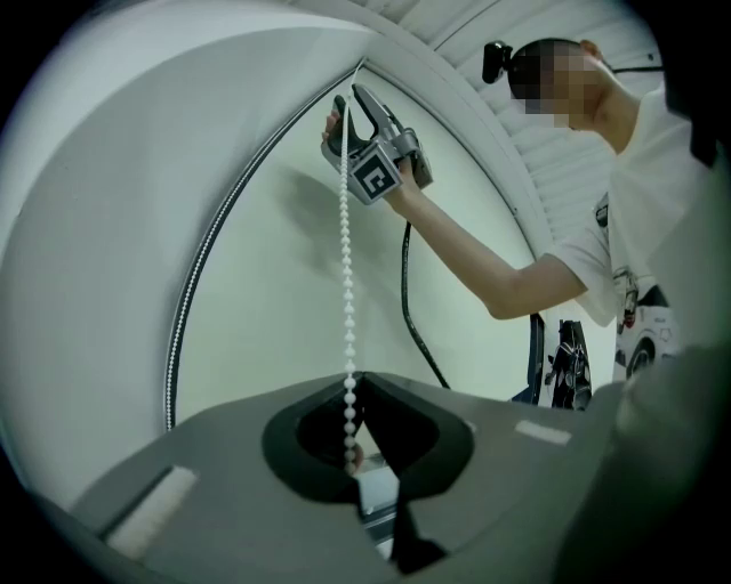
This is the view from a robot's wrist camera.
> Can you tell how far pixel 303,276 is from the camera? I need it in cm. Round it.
23 cm
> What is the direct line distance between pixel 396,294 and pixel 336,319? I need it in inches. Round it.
5 in
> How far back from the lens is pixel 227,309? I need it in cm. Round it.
18 cm
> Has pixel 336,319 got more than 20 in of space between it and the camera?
No
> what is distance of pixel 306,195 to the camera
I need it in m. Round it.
0.26 m
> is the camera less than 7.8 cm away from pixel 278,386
No
